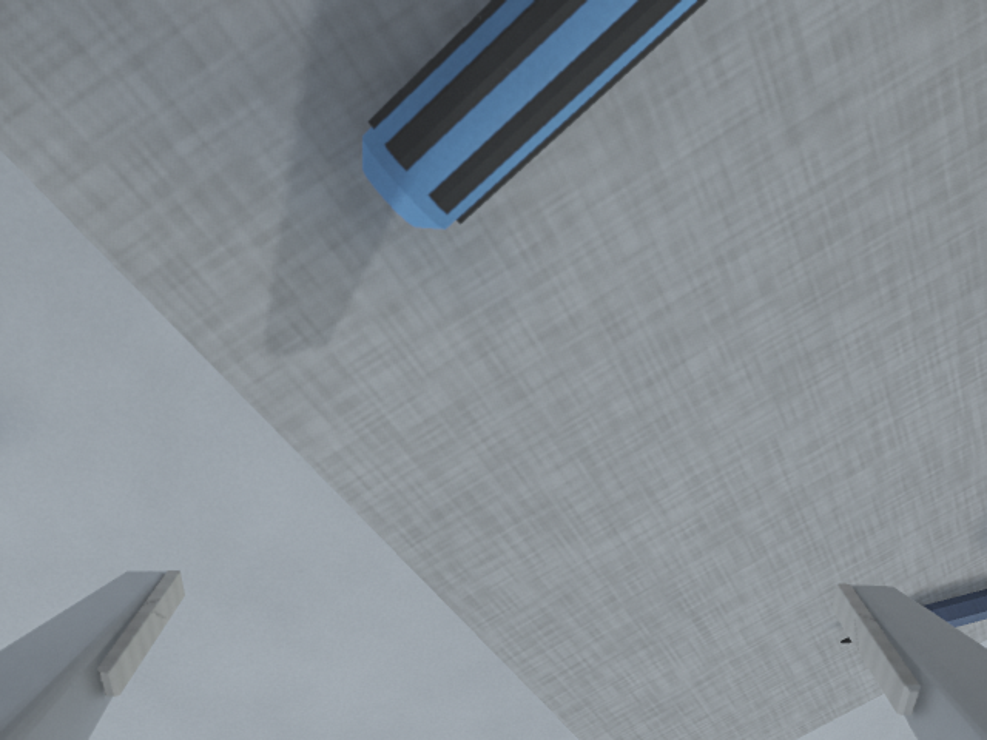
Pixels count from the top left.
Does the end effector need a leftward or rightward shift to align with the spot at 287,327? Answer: left
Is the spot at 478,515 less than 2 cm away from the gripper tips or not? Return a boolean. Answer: False
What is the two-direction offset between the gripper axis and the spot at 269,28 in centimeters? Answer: left 3.3; up 7.8
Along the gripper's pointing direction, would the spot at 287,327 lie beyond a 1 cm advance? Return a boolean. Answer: True
